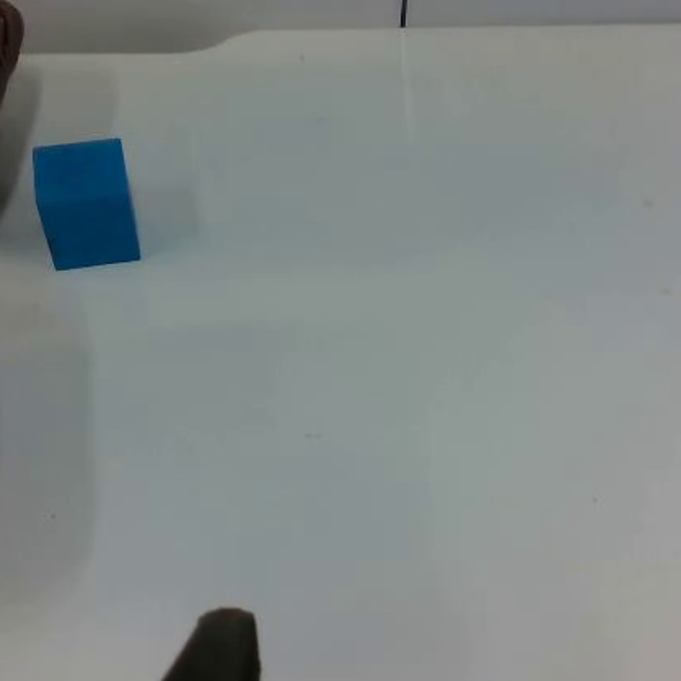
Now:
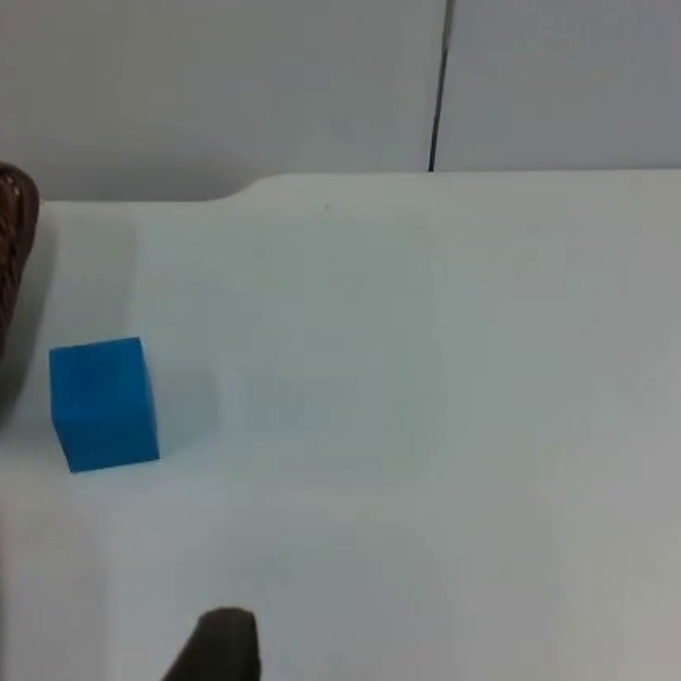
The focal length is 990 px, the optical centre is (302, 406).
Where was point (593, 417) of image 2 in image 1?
[554, 222]
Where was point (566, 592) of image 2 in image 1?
[528, 357]
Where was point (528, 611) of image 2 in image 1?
[492, 373]
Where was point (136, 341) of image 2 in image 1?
[116, 141]
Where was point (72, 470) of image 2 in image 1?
[57, 267]
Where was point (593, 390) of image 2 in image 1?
[554, 201]
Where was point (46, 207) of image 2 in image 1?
[28, 57]
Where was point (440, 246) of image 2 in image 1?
[409, 90]
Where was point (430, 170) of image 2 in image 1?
[402, 26]
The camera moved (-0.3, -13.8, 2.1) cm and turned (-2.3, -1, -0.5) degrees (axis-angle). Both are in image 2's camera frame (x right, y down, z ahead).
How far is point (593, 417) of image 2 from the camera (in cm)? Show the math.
Match in image 1: (554, 222)
Lens distortion: small
Corrected for the turn = (554, 222) rotated by (2.3, 1, 0.5) degrees = (576, 182)
Disparity in y = 182 - 417 = -235 px
Pixels from centre = 182 - 406 = -224 px
Depth = (focal length * move down - pixels from centre * move ahead) / disparity = (990 * (-13.8) - (-224) * 2.1) / (-235) = (-13662 - (-470.4)) / (-235) = -13191.6 / (-235) = 56.1 cm
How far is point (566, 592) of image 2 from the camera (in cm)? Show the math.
Match in image 1: (528, 357)
Lens distortion: small
Corrected for the turn = (528, 357) rotated by (2.3, 1, 0.5) degrees = (548, 319)
Disparity in y = 319 - 592 = -273 px
Pixels from centre = 319 - 406 = -87 px
Depth = (focal length * move down - pixels from centre * move ahead) / disparity = (990 * (-13.8) - (-87) * 2.1) / (-273) = (-13662 - (-182.7)) / (-273) = -13479.3 / (-273) = 49.4 cm
